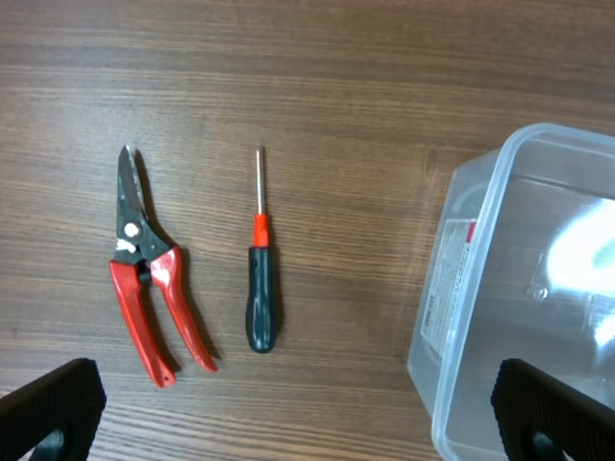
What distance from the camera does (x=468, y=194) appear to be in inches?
9.83

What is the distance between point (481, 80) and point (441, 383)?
0.703ft

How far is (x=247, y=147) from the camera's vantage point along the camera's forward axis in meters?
0.301

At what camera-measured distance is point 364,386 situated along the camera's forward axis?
31.5 centimetres

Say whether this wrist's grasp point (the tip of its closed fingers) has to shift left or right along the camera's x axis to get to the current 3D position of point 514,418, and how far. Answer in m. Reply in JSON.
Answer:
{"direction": "right", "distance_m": 0.046}

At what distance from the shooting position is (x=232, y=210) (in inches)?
11.97

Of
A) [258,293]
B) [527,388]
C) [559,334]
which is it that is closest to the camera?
[527,388]

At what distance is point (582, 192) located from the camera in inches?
12.14

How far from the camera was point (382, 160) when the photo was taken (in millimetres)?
304

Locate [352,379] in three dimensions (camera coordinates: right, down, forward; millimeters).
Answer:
(34, 113, 314)

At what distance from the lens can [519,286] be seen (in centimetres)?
31.2

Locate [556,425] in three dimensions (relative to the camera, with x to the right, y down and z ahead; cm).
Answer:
(4.4, 3.5, 7.4)

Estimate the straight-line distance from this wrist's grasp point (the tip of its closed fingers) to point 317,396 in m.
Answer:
0.238

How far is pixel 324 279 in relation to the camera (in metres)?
0.309

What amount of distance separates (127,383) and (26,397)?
0.881ft

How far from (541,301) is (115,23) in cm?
37.3

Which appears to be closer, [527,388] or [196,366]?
[527,388]

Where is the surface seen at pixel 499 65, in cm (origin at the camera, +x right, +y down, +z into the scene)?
(13.9, -11.9, 30.1)

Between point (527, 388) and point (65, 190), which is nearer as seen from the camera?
point (527, 388)

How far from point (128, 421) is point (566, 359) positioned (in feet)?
1.107

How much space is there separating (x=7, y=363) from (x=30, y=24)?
9.84 inches

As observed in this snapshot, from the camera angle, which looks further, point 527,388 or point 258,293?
point 258,293

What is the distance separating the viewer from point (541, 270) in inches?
12.26

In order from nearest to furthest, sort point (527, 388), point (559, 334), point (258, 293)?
point (527, 388)
point (258, 293)
point (559, 334)

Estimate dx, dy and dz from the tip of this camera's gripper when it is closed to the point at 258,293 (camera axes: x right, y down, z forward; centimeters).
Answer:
(-3.3, 1.1, 19.8)

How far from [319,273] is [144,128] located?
16.6cm

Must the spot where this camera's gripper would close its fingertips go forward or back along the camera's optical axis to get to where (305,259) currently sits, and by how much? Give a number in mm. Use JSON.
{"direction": "forward", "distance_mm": 212}
